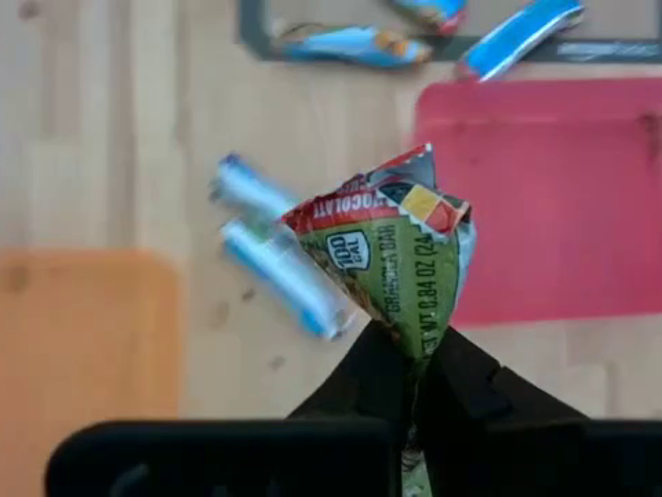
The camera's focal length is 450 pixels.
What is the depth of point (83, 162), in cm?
39.1
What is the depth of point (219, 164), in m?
0.378
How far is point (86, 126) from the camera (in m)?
0.393
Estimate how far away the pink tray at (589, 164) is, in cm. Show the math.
Physical size ≈ 20.1 cm
Edge pixels: (575, 82), (590, 315)
Size in pixels = √((590 - 575)² + (315 - 82)²) = 233 px
Distance from the camera = focal length · physical size / size in pixels = 450 · 20.1 / 233 = 38.8 cm
